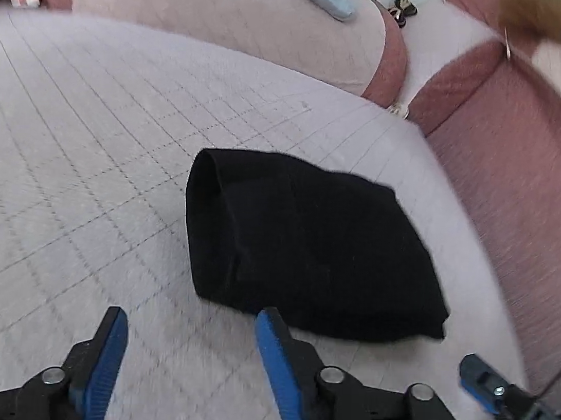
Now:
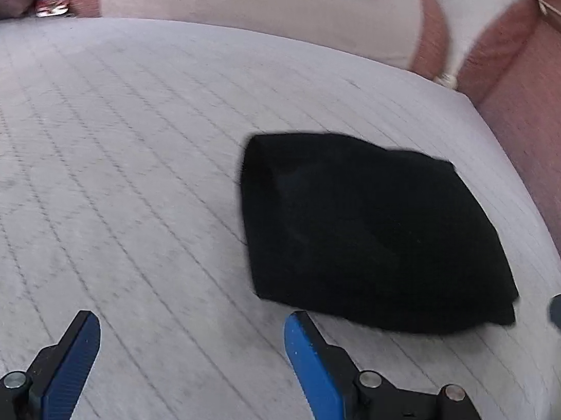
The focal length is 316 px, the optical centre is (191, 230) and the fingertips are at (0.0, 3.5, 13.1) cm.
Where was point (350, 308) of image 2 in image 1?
[288, 314]
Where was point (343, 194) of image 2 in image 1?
[284, 210]
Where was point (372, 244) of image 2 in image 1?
[309, 258]
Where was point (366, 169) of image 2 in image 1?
[308, 188]
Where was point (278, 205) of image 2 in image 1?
[223, 215]
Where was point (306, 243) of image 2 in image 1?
[247, 253]
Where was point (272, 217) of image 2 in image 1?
[216, 226]
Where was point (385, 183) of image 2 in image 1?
[325, 203]
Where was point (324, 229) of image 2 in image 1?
[264, 241]
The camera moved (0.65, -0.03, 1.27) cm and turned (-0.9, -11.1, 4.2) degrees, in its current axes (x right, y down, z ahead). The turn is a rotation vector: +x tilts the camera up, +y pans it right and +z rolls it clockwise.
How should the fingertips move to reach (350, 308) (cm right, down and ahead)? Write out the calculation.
Same point in image 1: (288, 314)
Lens distortion: too large to triangulate
Estimated depth ≈ 13.6 cm
Right of the camera ≈ 7.7 cm
Down from the camera ≈ 3.8 cm
From the fingertips = (right, down, depth) - fingertips = (7.7, 3.8, 13.6) - (0.0, 3.5, 13.1) = (7.7, 0.3, 0.5) cm
Is that point where the fingertips would close? no
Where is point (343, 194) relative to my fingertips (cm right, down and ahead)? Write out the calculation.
Same point in image 1: (284, 210)
Lens distortion: too large to triangulate
Estimated depth ≈ 16.5 cm
Right of the camera ≈ 8.6 cm
Down from the camera ≈ -2.1 cm
From the fingertips = (right, down, depth) - fingertips = (8.6, -2.1, 16.5) - (0.0, 3.5, 13.1) = (8.6, -5.6, 3.4) cm
Is that point where the fingertips would close? no
